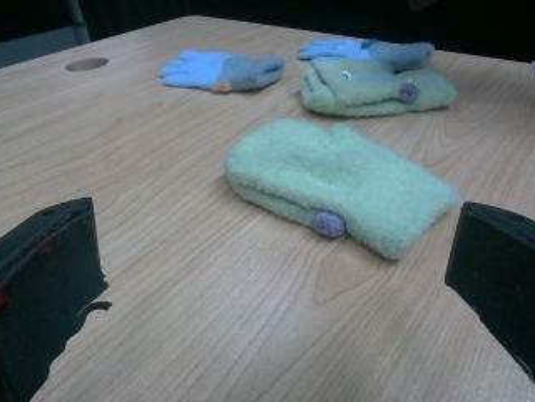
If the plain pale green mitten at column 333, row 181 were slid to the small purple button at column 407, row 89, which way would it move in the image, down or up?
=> up
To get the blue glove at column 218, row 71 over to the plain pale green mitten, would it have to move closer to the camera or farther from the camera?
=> closer
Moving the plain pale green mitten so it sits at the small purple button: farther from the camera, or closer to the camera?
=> farther
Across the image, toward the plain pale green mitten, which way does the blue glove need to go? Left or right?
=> right
